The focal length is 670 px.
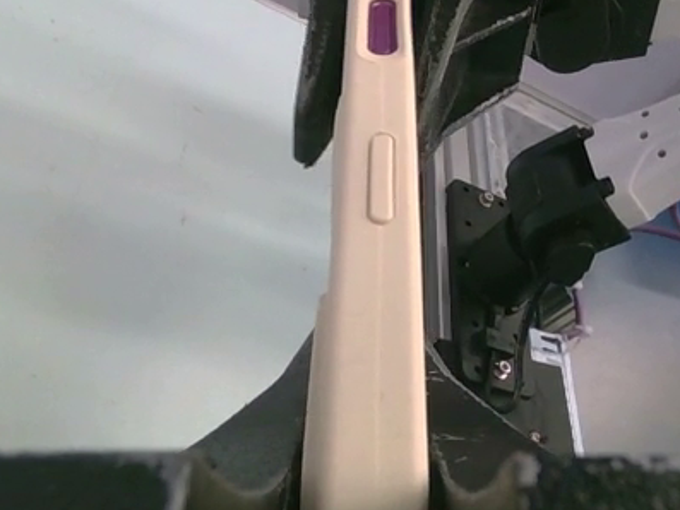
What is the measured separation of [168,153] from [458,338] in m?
0.25

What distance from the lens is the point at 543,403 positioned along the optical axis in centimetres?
51.2

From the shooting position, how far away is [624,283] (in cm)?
65.2

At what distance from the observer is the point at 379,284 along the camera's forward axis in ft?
0.24

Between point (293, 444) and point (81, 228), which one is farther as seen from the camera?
point (81, 228)

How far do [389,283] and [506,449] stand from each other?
24mm

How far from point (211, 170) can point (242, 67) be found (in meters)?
0.12

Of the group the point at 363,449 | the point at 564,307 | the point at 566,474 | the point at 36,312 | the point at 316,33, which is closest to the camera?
the point at 566,474

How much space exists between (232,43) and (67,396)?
0.34 meters

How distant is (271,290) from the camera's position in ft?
1.49

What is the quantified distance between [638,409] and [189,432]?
387 mm

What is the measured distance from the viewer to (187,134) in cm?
49.3

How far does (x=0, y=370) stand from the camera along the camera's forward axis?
34.9cm

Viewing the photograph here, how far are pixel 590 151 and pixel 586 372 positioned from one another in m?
0.21

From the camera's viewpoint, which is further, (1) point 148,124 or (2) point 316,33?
(1) point 148,124

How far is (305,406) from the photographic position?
9.4 centimetres

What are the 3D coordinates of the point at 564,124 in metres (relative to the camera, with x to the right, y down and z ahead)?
(0.261, -0.152, 0.763)

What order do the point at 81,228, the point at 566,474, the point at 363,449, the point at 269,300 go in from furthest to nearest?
1. the point at 269,300
2. the point at 81,228
3. the point at 363,449
4. the point at 566,474

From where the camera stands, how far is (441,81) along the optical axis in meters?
0.16

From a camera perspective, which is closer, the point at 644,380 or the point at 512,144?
the point at 644,380

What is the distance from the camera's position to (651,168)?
406 millimetres

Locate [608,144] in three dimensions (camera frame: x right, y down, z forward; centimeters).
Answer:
(17.6, -7.2, 42.9)

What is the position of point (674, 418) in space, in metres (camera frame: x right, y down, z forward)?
(0.297, 0.145, 0.578)
